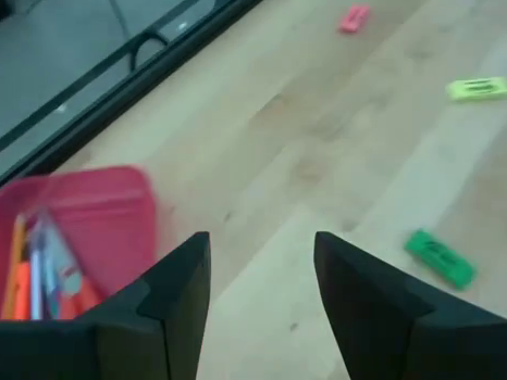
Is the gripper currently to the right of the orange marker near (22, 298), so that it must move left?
Yes.

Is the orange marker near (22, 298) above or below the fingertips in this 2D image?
Below.

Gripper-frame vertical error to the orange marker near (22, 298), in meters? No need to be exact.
0.12 m down.

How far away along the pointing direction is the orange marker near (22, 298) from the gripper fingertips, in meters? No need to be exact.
0.13 m.

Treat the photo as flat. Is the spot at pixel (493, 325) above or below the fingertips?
Below.

